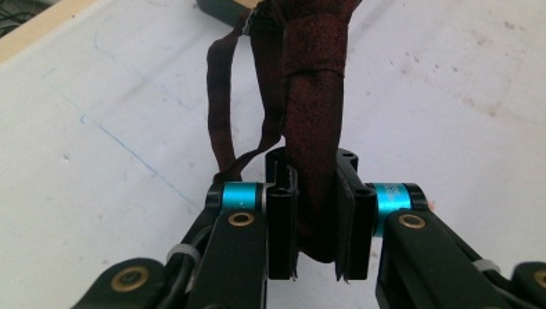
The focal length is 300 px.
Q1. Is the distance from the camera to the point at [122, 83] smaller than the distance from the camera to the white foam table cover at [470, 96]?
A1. no

